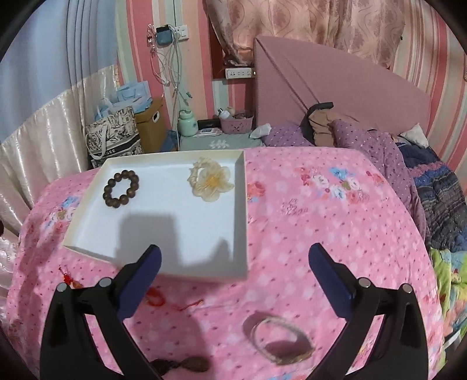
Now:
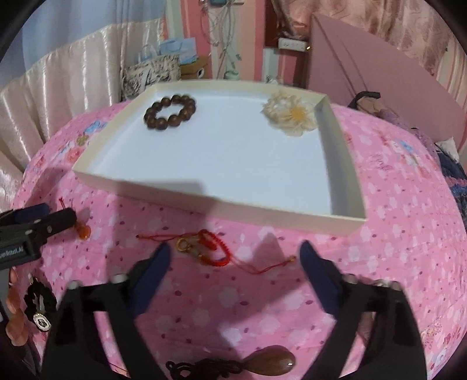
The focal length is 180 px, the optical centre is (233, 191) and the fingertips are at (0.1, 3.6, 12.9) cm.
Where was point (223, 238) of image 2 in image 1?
[159, 289]
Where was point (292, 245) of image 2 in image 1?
[201, 292]
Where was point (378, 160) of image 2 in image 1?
[291, 206]
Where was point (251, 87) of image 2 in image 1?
[179, 156]
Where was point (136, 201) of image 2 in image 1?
[108, 267]
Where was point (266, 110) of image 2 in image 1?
[190, 179]
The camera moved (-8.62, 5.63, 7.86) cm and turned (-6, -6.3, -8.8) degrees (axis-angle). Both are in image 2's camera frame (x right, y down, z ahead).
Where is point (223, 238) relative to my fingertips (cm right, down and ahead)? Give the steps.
Match in image 1: (159, 289)
Lens distortion: too large to triangulate
Depth ≈ 15.0 cm
Right of the camera = (x − centre x) × depth / focal length = (223 − 233) × 15.0 / 180 = -0.8 cm
Down from the camera = (y − centre y) × depth / focal length = (238 − 191) × 15.0 / 180 = 3.9 cm
From the fingertips = (right, down, depth) − fingertips = (-0.8, 3.9, 15.0) − (0.1, 3.6, 12.9) = (-0.9, 0.3, 2.1) cm
Between the fingers? no
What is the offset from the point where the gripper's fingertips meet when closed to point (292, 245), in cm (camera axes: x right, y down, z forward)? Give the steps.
Match in image 1: (201, 292)
Lens distortion: too large to triangulate
Depth ≈ 14.4 cm
Right of the camera ≈ 5.0 cm
Down from the camera ≈ 4.6 cm
From the fingertips = (right, down, depth) − fingertips = (5.0, 4.6, 14.4) − (0.1, 3.6, 12.9) = (4.9, 1.0, 1.5) cm
Between the fingers? maybe
